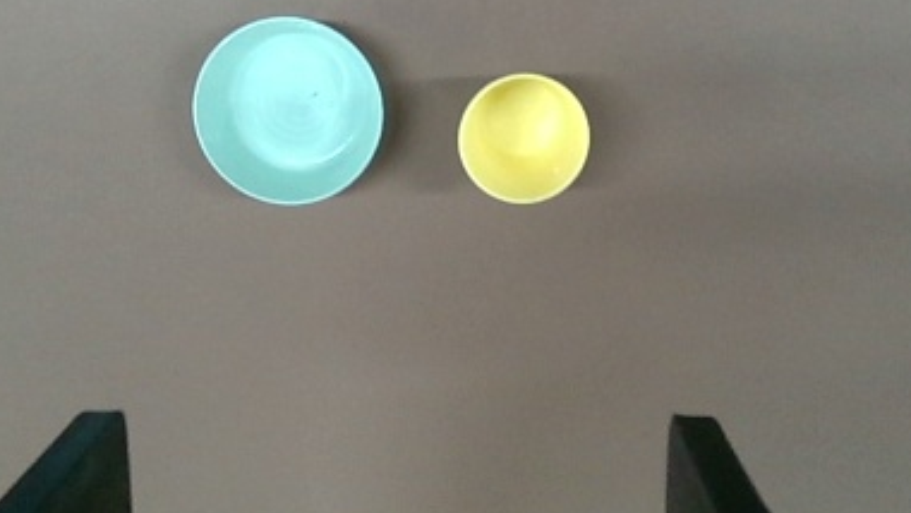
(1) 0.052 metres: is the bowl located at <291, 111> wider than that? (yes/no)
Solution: yes
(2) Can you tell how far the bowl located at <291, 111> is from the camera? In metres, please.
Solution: 0.626 metres
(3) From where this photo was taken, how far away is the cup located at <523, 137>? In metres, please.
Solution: 0.613 metres
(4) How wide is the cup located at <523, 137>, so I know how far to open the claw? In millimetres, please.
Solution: 83 millimetres
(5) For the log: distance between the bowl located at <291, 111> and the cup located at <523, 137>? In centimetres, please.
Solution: 15.7 centimetres
